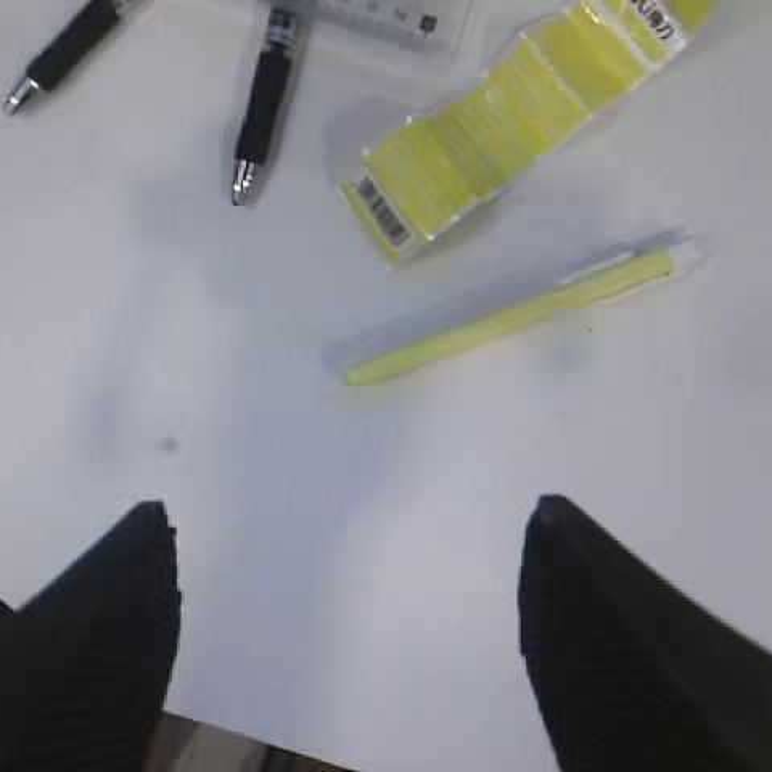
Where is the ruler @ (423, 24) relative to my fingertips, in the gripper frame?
0.031 metres right; 0.064 metres up; 0.190 metres forward
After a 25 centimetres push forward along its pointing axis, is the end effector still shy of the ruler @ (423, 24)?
nope
